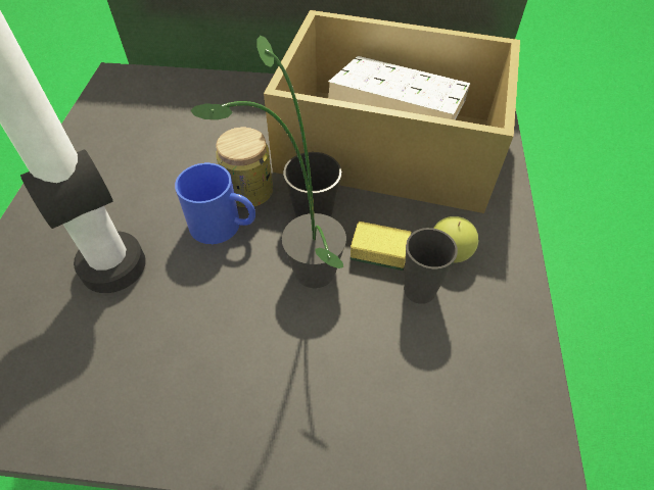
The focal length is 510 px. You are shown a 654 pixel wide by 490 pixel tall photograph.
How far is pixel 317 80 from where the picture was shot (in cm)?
104.5

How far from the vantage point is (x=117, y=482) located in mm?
611

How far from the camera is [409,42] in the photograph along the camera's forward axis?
929mm

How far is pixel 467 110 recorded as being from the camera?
1008mm

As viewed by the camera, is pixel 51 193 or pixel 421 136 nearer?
pixel 51 193

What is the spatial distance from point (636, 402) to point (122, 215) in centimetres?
150.8

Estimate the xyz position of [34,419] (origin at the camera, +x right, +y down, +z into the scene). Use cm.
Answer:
(-37.6, 22.4, 65.6)

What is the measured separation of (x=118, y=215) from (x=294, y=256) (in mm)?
351

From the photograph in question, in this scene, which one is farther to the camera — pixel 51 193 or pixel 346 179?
pixel 346 179

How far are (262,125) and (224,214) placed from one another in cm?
29.2

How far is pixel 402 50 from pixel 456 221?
37.1 cm

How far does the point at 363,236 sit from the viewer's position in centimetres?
79.5

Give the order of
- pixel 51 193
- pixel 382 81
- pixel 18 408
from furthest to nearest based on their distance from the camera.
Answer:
pixel 382 81 > pixel 18 408 > pixel 51 193

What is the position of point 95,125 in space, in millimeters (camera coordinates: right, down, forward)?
(-456, -237, 1006)

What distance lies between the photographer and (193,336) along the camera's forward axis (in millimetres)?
728

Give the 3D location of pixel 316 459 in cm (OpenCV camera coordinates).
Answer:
(-1.3, 26.4, 62.7)

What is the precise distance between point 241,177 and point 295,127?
0.121m

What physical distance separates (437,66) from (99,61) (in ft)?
7.124

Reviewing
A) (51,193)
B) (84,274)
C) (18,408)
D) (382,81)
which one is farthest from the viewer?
(382,81)

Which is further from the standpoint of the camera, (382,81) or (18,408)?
(382,81)

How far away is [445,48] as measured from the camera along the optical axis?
920mm

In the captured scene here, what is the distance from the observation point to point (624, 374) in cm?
156.4

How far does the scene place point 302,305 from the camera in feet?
2.490
